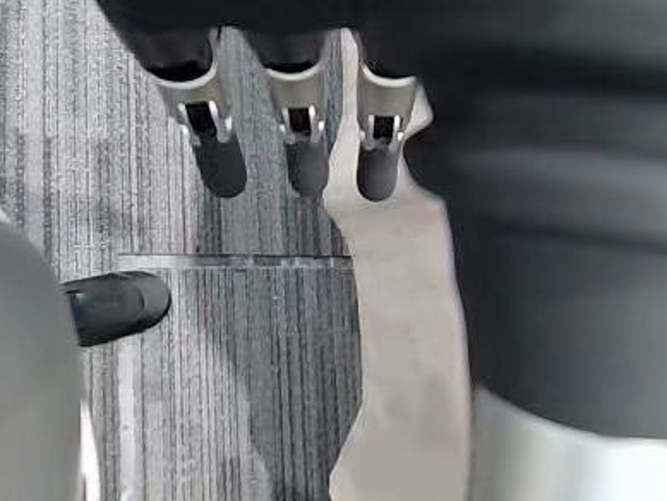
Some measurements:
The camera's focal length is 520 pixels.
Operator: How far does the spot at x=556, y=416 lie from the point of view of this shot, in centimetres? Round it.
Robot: 6 centimetres
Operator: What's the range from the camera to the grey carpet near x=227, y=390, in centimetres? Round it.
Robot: 53 centimetres
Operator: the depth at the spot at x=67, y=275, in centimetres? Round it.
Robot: 49 centimetres
